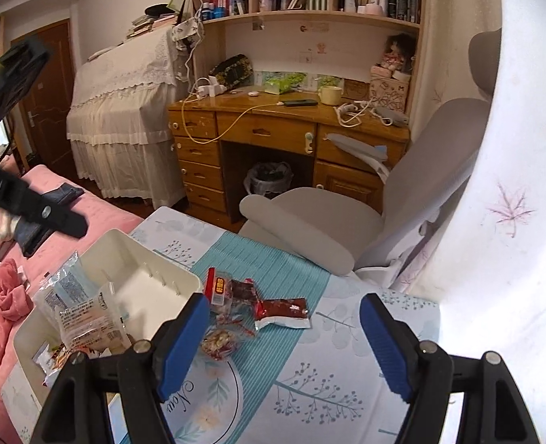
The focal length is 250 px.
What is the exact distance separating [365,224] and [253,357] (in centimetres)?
62.7

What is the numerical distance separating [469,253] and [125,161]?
5.923 ft

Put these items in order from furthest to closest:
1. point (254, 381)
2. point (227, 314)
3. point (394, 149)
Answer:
point (394, 149), point (227, 314), point (254, 381)

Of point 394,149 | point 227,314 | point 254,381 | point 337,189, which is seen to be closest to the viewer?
point 254,381

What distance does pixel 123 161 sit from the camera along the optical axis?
145.1 cm

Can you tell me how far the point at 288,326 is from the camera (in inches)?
13.41

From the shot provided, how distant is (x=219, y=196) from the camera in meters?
1.402

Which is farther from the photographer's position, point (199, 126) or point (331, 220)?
point (199, 126)

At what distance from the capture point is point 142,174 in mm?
1456

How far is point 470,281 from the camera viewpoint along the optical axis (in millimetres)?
267

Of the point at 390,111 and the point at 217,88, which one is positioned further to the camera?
the point at 217,88

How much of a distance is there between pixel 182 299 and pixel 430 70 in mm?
971

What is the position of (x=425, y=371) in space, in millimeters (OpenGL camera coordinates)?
(49, -48, -58)

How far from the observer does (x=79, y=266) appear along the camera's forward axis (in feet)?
1.023

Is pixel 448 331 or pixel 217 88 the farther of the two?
pixel 217 88

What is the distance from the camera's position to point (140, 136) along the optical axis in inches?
47.86

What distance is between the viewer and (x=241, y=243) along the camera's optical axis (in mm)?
481

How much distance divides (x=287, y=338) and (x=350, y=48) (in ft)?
4.483

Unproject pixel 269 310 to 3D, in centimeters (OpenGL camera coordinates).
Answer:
(-0.6, -13.1, -35.3)

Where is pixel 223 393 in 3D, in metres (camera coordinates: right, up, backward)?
(-0.070, -0.228, -0.271)

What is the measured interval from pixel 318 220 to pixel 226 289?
528mm

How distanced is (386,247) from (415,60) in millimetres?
904

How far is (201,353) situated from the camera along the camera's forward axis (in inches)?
12.40
